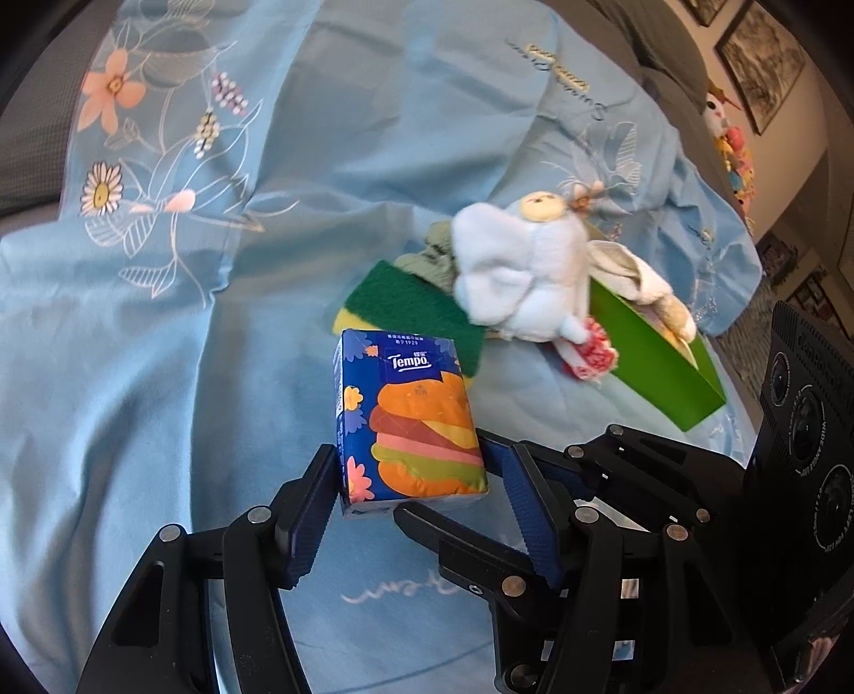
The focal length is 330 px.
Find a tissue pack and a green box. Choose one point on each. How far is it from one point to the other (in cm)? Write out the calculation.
Tissue pack: pixel (411, 422), depth: about 11.5 cm
Green box: pixel (667, 369), depth: about 27.0 cm
Gap in the image plane: about 25.5 cm
Depth gap = 27.0 - 11.5 = 15.5 cm
Straight-line distance = sqrt(gap in the image plane^2 + depth gap^2) = sqrt(25.5^2 + 15.5^2) = 29.8 cm
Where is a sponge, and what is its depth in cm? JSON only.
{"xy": [411, 305], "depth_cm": 20.7}
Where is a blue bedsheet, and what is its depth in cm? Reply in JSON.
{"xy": [187, 374], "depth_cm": 14.6}
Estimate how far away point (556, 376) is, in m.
0.263
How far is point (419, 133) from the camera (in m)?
0.279
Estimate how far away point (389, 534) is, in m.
0.145
